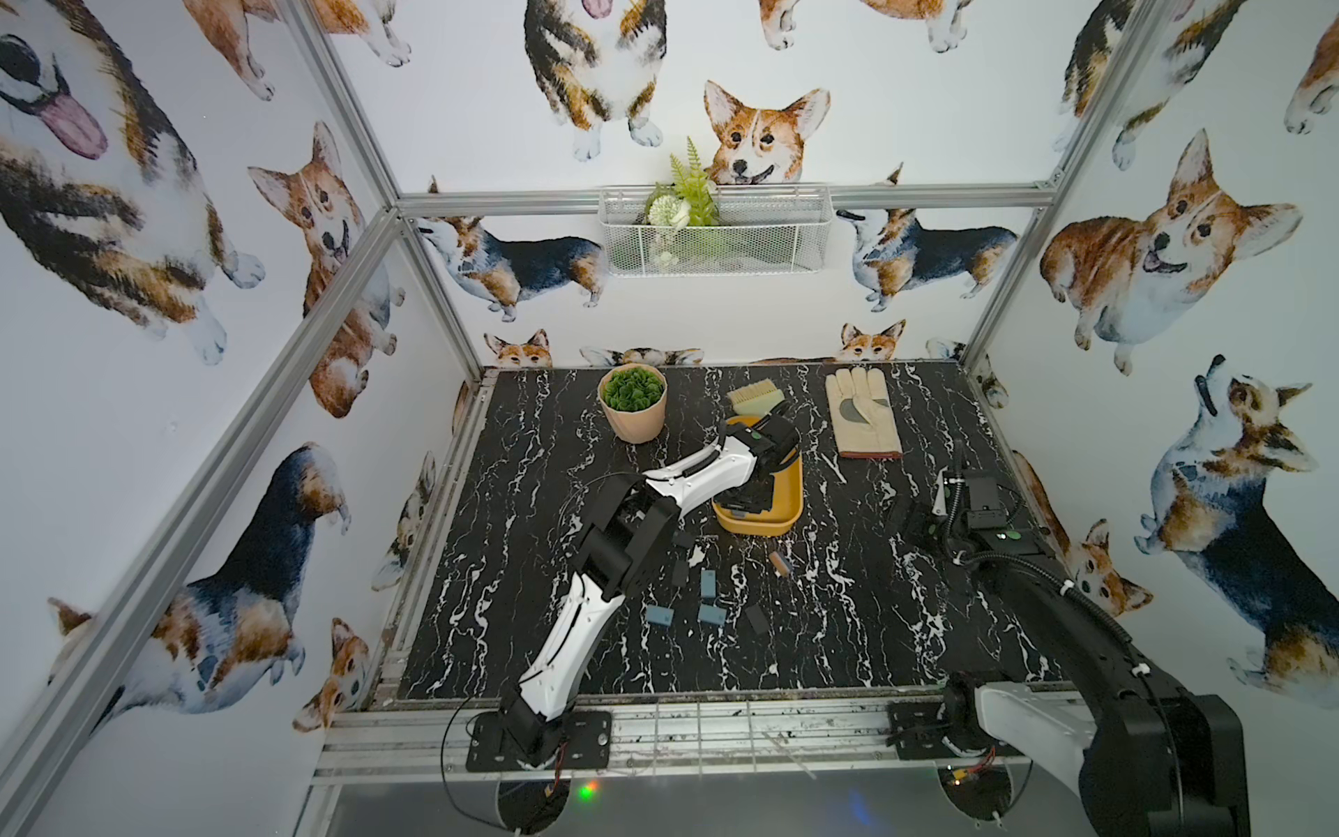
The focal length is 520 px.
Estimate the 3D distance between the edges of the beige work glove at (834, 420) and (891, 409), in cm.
12.9
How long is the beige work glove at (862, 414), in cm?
24.2
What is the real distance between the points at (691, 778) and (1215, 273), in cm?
99.1
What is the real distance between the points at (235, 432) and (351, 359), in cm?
25.6
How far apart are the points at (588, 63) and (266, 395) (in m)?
0.645
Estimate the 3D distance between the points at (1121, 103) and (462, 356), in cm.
131.1
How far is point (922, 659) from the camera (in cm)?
82.6
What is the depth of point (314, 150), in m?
0.764
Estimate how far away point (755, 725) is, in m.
0.765
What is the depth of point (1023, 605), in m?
0.559
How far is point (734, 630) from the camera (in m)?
0.857
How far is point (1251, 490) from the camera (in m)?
0.648
